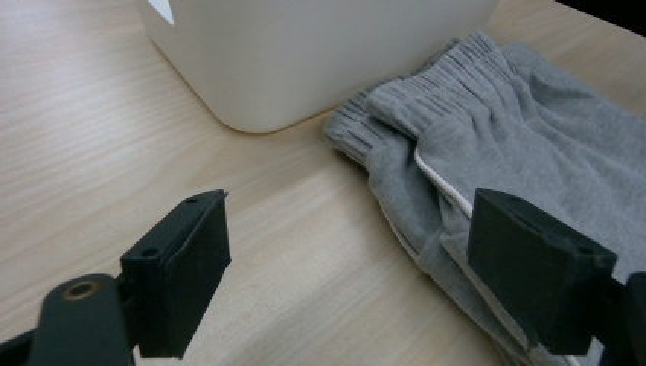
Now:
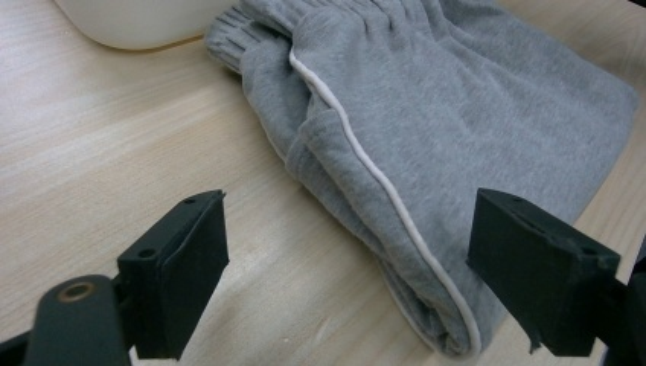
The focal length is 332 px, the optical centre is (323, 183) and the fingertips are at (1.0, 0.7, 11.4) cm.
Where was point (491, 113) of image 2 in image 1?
[591, 202]
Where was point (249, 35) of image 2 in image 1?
[370, 130]
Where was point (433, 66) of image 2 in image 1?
[529, 152]
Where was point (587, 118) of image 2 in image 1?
out of view
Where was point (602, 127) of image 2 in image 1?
out of view
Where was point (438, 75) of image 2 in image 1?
[535, 162]
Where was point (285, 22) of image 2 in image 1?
[410, 126]
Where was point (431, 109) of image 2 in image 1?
[535, 199]
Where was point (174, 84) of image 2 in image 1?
[295, 166]
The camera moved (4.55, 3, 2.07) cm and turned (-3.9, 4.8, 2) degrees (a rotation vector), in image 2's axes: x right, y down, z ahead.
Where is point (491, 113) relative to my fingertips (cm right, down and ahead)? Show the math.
In image 1: (591, 202)
Lens distortion: small
Without the rotation = (591, 202) rotated by (3.9, -4.8, -2) degrees = (548, 171)
Disparity in y = 171 - 113 = 58 px
Pixels from centre = 171 - 183 = -12 px
Depth = (focal length · move down - pixels from centre · move ahead) / disparity = (332 · 3 - (-12) · 2.07) / 58 = (996 - (-24.84)) / 58 = 1020.84 / 58 = 17.6 cm
Right of the camera = (x - centre x) · depth / focal length = (491 - 323) · 17.6 / 332 = 8.9 cm
Down from the camera = (y - centre y) · depth / focal length = (113 - 183) · 17.6 / 332 = -3.7 cm
From the fingertips = (right, down, depth) - fingertips = (8.9, -3.7, 17.6) - (1.0, 0.7, 11.4) = (7.9, -4.4, 6.2) cm
Between the fingers? no
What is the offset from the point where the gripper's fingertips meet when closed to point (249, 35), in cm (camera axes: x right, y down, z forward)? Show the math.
In image 1: (370, 130)
Lens distortion: small
Without the rotation = (370, 130) rotated by (3.9, -4.8, -2) degrees = (340, 106)
Disparity in x = 340 - 249 = 91 px
Pixels from centre = 340 - 323 = 17 px
Depth = (focal length · move right - pixels from centre · move ahead) / disparity = (332 · 4.55 - 17 · 2.07) / 91 = (1510.6 - 35.19) / 91 = 1475.41 / 91 = 16.2 cm
Right of the camera = (x - centre x) · depth / focal length = (249 - 323) · 16.2 / 332 = -3.6 cm
Down from the camera = (y - centre y) · depth / focal length = (35 - 183) · 16.2 / 332 = -7.2 cm
From the fingertips = (right, down, depth) - fingertips = (-3.6, -7.2, 16.2) - (1.0, 0.7, 11.4) = (-4.6, -7.9, 4.8) cm
Between the fingers? no
